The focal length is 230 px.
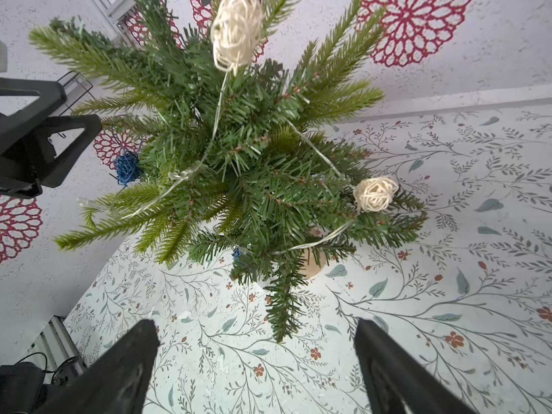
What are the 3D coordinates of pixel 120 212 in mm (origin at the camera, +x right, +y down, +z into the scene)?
(-137, 4, 191)

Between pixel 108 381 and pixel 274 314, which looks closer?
pixel 108 381

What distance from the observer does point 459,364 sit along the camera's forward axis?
0.28 m

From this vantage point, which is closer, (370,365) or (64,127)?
(370,365)

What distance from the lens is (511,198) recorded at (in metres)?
0.35

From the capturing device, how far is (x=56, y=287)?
0.63 metres

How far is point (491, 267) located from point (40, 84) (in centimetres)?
50.0

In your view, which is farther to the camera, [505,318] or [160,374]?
[160,374]

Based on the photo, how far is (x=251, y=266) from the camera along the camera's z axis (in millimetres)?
189

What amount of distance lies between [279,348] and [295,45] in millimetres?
578

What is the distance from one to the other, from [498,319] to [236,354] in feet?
1.12

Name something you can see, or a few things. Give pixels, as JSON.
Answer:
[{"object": "string lights", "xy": [375, 193]}, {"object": "pale wire", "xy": [214, 121]}]

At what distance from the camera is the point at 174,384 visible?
38.3cm

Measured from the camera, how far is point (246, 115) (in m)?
0.18

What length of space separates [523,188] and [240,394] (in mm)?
482

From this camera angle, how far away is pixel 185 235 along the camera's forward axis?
0.639ft

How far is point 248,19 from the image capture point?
11.5 centimetres

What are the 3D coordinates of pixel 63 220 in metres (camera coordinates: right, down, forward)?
(-0.626, 0.038, 0.626)
